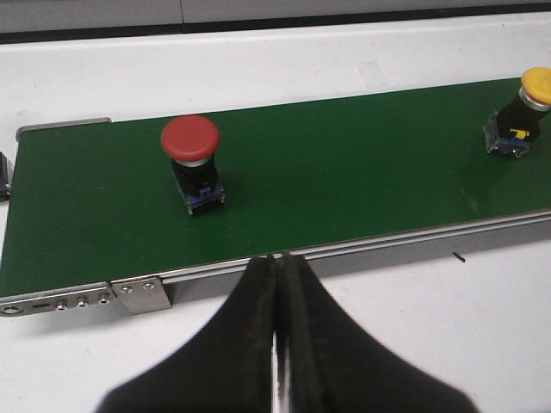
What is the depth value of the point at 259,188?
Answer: About 34.8 cm.
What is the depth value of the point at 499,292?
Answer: About 38.3 cm.
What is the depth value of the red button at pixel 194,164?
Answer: About 27.6 cm.
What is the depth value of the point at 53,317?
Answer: About 35.0 cm.
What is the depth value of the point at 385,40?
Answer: About 57.0 cm.
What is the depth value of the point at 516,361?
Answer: About 35.1 cm.
